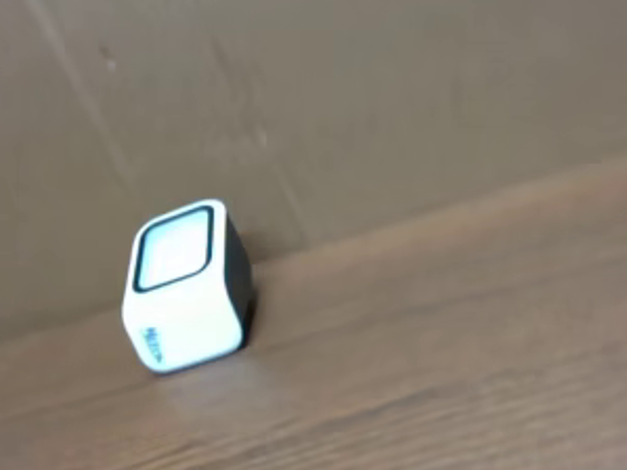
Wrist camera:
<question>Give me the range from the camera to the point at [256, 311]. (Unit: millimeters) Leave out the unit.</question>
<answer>579</answer>
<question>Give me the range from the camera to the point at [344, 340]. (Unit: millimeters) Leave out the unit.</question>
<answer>483</answer>
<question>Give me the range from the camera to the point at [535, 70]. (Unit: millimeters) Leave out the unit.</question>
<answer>557</answer>
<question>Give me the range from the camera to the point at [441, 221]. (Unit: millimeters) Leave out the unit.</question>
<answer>594</answer>
